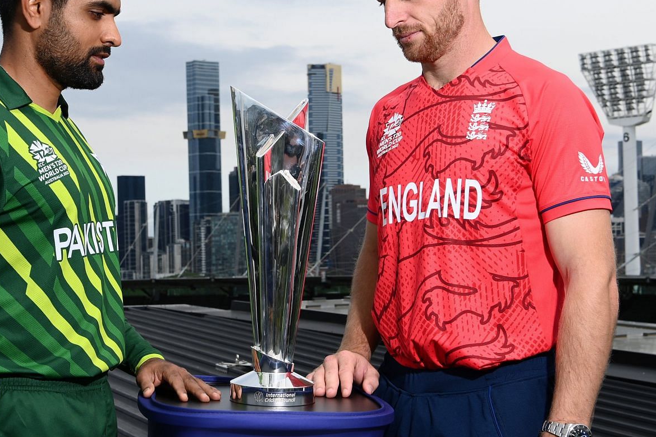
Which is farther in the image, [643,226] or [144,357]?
[643,226]

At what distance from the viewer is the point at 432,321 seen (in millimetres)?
1356

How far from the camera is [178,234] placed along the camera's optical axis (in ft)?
50.5

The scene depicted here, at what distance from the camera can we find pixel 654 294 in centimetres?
1518

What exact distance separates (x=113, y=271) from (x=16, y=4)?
46 centimetres

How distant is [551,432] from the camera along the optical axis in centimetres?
123

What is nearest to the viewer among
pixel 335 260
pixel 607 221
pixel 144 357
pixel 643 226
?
pixel 607 221

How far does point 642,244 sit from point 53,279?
20.4 meters

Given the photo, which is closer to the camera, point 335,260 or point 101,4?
point 101,4

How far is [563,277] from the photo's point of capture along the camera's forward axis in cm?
130

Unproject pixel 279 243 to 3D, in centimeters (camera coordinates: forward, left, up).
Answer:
(133, 7, -4)

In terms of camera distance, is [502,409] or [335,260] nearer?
[502,409]

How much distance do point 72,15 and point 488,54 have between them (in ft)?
2.17

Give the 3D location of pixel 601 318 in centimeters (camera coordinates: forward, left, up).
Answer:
(124, -37, -13)

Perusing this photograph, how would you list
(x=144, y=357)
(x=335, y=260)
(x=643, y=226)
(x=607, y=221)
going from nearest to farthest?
(x=607, y=221) → (x=144, y=357) → (x=335, y=260) → (x=643, y=226)

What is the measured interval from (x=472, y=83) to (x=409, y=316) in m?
0.37

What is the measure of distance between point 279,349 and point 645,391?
12.2 ft

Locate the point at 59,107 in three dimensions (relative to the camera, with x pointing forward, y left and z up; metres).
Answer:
(1.55, 0.46, 0.19)

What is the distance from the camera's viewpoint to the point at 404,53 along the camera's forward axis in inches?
57.4

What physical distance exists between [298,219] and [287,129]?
0.44 ft

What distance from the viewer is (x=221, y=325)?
7002 millimetres

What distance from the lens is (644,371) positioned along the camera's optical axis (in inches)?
197

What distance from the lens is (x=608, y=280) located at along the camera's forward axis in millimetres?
1266
